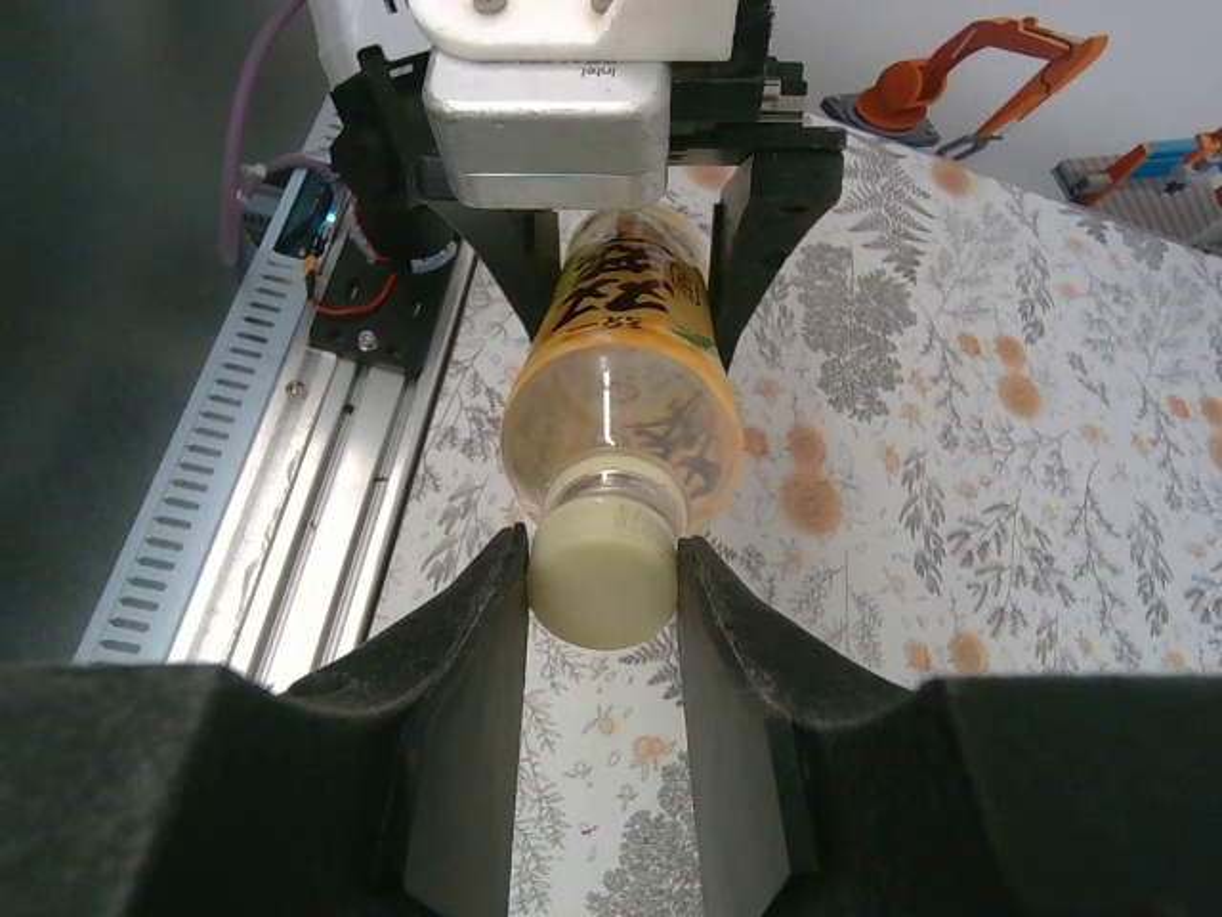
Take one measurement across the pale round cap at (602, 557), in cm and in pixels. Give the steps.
Actual size ≈ 3.0 cm
Edge pixels: (602, 495), (602, 648)
Size in pixels = 648 − 495 = 153 px
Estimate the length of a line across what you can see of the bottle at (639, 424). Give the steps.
Actual size ≈ 5.7 cm
Edge pixels: (503, 450), (736, 407)
Size in pixels = √((736 − 503)² + (450 − 407)²) = 237 px
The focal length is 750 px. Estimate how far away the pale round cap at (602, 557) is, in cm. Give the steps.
Distance = focal length × actual size ÷ size in pixels = 750 × 3.0 ÷ 153 = 14.7 cm
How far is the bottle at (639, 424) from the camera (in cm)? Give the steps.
Distance = focal length × actual size ÷ size in pixels = 750 × 5.7 ÷ 237 = 18.0 cm
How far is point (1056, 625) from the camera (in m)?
0.519
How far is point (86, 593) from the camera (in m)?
0.382
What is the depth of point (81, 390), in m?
0.418
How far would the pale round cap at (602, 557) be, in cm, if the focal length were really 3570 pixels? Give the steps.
Distance = focal length × actual size ÷ size in pixels = 3570 × 3.0 ÷ 153 = 70.0 cm
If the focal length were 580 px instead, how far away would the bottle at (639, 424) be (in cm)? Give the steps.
Distance = focal length × actual size ÷ size in pixels = 580 × 5.7 ÷ 237 = 13.9 cm
